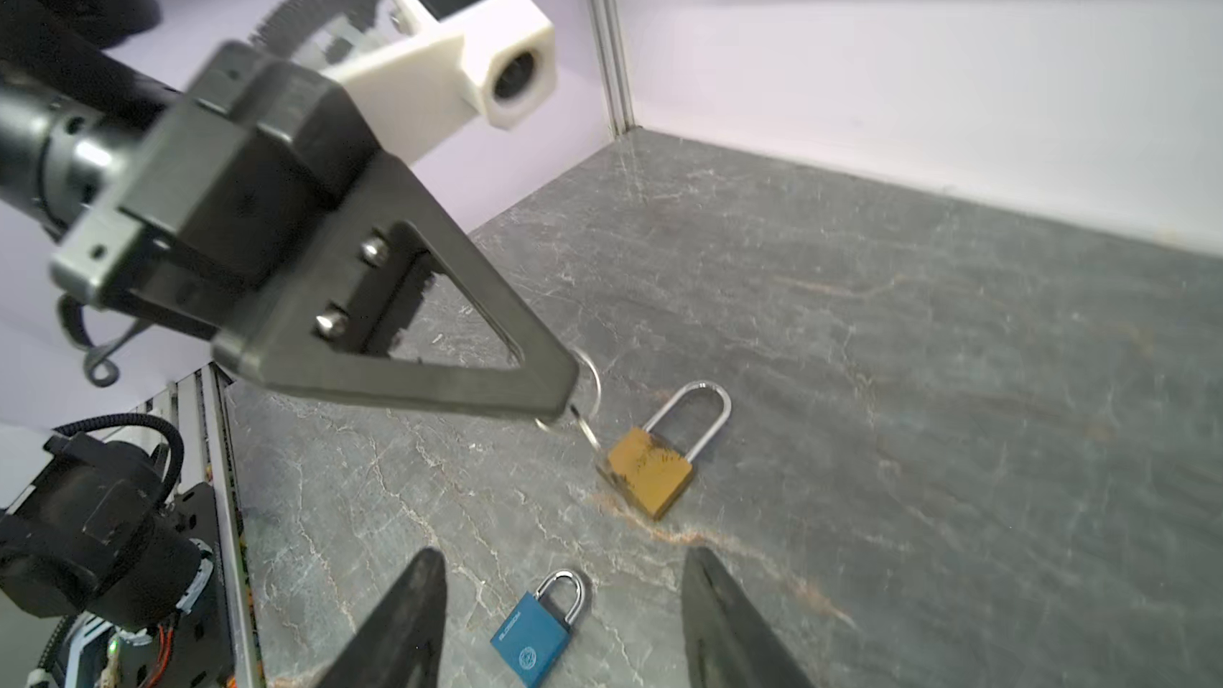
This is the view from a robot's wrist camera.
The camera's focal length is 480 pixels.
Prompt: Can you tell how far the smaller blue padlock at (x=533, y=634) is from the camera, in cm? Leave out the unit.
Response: 29.1

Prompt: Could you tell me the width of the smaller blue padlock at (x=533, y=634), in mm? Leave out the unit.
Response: 37

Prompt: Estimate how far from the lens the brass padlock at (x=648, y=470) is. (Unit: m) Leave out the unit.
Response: 0.347

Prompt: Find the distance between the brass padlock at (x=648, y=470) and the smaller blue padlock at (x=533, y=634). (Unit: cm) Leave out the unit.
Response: 12.2

